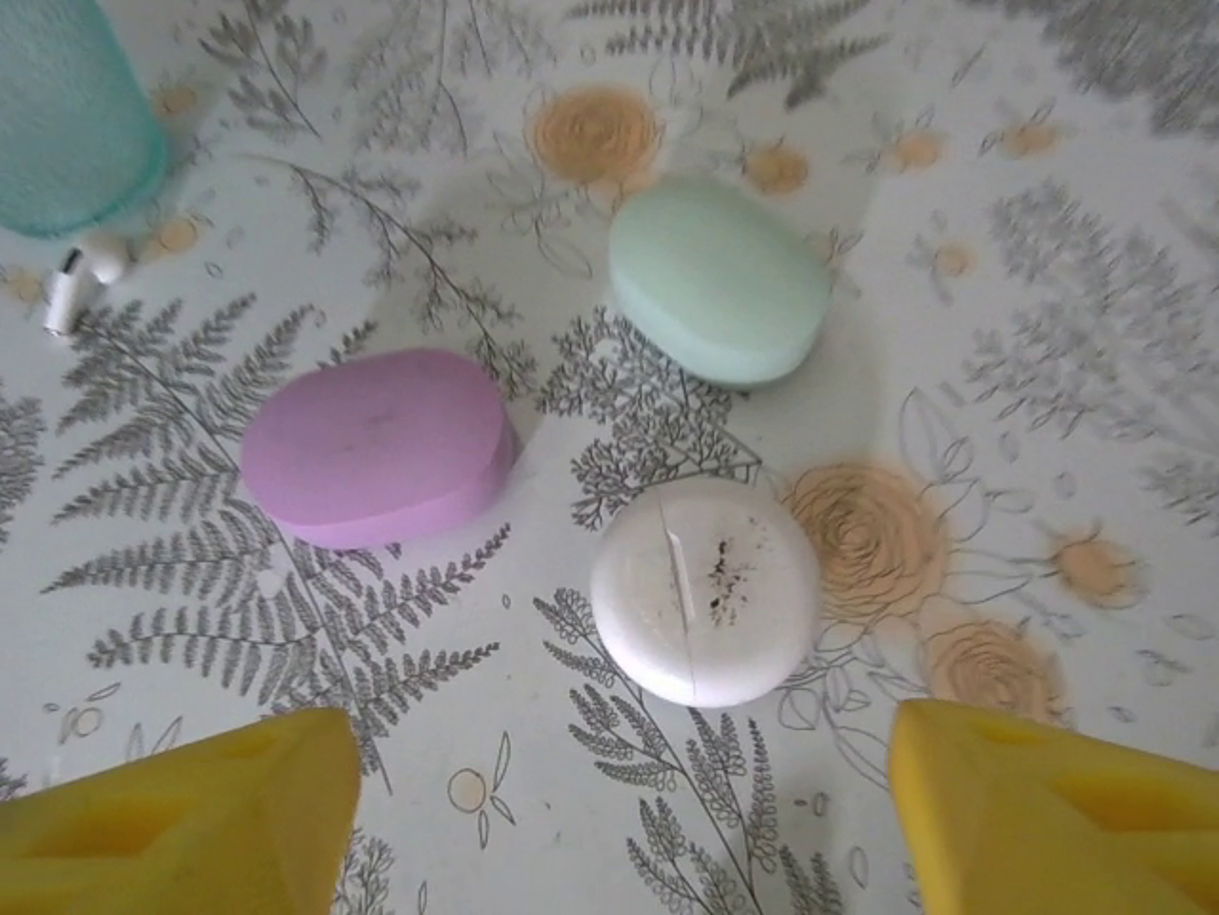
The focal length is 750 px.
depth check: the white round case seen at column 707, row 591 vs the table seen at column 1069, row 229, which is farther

I think the table.

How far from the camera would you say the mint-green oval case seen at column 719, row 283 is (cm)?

Depth: 17.7 centimetres.

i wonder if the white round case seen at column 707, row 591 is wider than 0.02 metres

Yes

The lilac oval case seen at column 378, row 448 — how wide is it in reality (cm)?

About 4.2 centimetres across.

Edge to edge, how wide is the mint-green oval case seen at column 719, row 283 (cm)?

Best guess: 6.0 centimetres.

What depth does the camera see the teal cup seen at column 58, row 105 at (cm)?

Approximately 19.2 centimetres.

